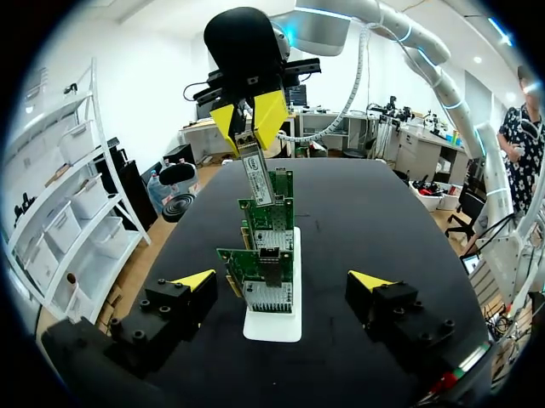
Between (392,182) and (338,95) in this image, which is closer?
(392,182)

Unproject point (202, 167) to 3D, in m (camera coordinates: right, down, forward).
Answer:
(-1.305, -0.680, 2.723)

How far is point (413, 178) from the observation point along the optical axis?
159.5 centimetres

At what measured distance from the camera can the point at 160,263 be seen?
303 millimetres

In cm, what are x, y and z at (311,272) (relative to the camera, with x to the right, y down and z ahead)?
(5.2, 11.0, 28.9)

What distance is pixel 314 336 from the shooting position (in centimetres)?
19.8

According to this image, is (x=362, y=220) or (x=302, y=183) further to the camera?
(x=302, y=183)

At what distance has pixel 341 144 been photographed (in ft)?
8.731

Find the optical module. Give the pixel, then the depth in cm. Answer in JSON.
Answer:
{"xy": [256, 174], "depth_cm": 12.9}

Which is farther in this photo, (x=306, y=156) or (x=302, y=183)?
(x=306, y=156)

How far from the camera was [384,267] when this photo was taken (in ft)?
0.911

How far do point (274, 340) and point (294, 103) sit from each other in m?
2.858

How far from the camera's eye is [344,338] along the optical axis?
0.189 metres

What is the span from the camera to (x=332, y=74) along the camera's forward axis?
2.174 meters

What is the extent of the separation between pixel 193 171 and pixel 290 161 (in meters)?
0.963

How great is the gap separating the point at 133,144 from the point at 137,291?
166.1 cm

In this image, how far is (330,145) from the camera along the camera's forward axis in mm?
2708

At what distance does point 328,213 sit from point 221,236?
250 millimetres
